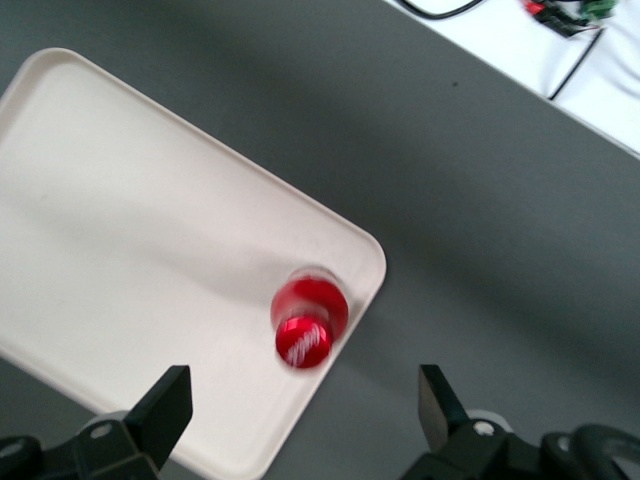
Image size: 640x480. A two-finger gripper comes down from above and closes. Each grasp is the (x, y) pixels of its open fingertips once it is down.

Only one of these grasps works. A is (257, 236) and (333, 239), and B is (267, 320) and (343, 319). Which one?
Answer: B

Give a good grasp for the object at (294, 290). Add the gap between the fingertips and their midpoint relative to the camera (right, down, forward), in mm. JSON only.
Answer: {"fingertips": [[259, 313], [352, 317]], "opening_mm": 51, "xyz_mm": [-10, 41, 212]}

